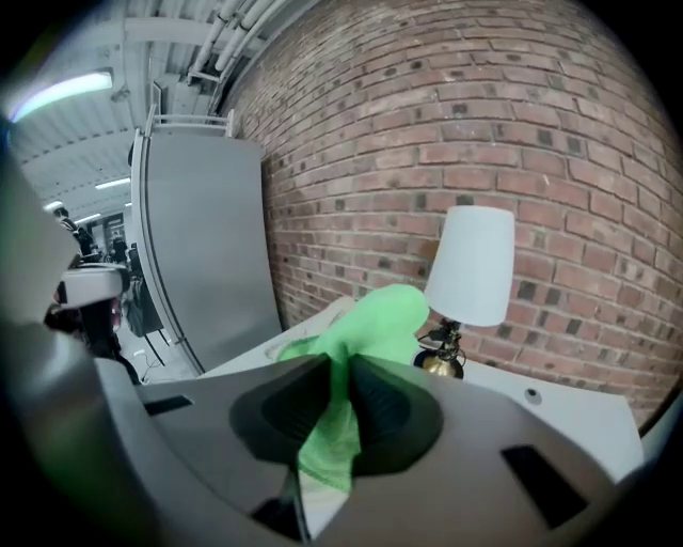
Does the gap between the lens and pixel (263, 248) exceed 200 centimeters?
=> No
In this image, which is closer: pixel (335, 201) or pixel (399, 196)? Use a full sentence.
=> In this photo, of pixel (335, 201) and pixel (399, 196), the one closer to the camera is pixel (399, 196).
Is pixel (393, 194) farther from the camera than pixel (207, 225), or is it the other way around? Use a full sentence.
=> Between pixel (393, 194) and pixel (207, 225), the object deeper in the scene is pixel (207, 225).
